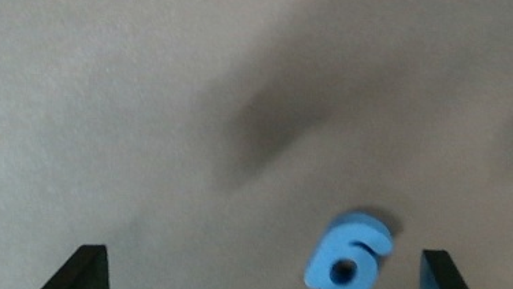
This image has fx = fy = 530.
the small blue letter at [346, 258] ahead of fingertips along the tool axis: 0.025 metres
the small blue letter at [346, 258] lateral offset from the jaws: right: 0.028 metres
